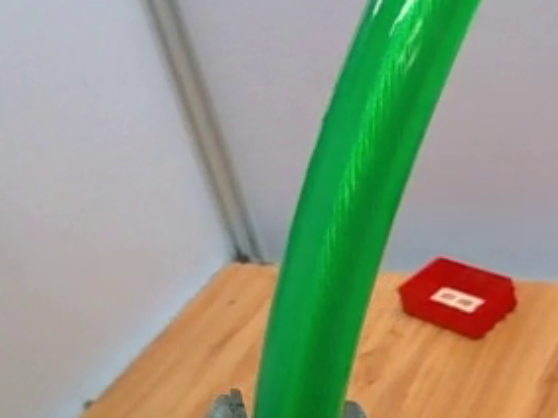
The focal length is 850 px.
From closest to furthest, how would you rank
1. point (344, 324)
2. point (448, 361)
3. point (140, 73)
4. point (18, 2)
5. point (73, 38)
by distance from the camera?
point (344, 324), point (448, 361), point (18, 2), point (73, 38), point (140, 73)

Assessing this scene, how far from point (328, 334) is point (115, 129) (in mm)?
862

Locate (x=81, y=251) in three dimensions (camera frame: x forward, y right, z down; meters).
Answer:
(0.896, -0.205, 0.046)

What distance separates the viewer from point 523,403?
0.699 meters

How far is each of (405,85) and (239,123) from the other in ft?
3.071

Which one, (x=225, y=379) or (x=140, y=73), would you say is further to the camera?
(x=140, y=73)

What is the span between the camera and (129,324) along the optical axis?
94.8 cm

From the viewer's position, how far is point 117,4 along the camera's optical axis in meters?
0.940

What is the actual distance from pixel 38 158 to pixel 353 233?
0.795m

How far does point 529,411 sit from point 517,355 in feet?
0.251

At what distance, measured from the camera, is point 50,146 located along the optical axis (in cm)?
86.3

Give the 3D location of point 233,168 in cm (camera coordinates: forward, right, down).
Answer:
(106.7, -5.5, -4.7)

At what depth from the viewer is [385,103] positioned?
9.6 cm

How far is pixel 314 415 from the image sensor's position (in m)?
0.104

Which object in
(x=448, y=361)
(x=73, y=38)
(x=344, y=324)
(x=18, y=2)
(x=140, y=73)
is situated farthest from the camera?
(x=140, y=73)

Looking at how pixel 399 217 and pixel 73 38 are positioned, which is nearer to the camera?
pixel 73 38

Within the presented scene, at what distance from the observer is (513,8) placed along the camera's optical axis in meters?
0.791

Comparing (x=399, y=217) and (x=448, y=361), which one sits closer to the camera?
(x=448, y=361)

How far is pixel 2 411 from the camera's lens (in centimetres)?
80.9

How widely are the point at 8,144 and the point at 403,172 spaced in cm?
77.6

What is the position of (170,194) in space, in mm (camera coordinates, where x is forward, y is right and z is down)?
(1009, -126, -15)

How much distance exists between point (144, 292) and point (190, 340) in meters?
0.079

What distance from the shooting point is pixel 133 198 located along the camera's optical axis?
3.148ft
